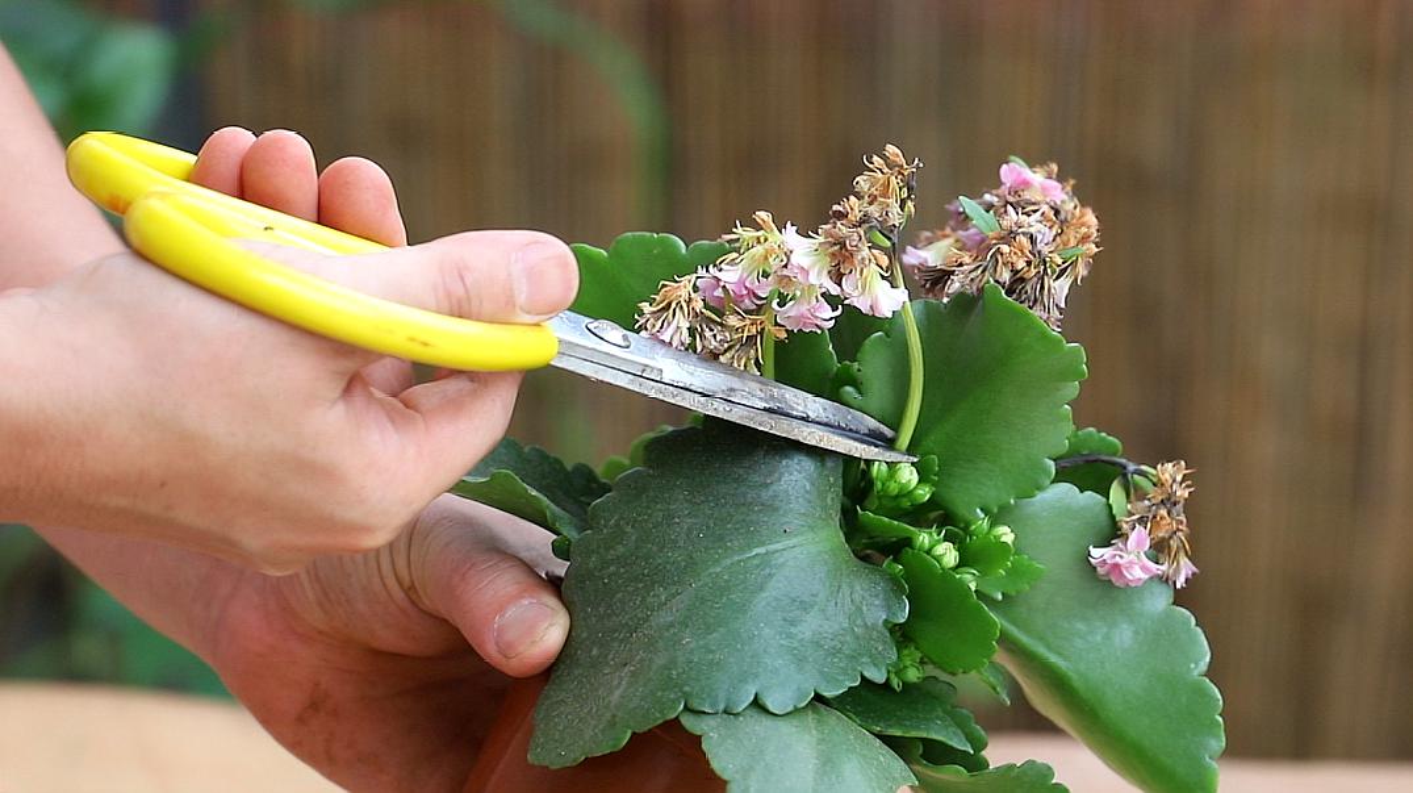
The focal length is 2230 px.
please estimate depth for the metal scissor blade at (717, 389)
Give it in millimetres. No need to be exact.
roughly 454 millimetres

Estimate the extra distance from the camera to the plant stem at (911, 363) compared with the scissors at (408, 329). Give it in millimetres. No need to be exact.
roughly 72 millimetres

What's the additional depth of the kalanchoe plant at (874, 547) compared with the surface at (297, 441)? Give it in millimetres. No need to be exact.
roughly 79 millimetres

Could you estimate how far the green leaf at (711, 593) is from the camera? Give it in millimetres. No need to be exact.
roughly 456 millimetres

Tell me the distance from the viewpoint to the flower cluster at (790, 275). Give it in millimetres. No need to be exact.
roughly 456 millimetres

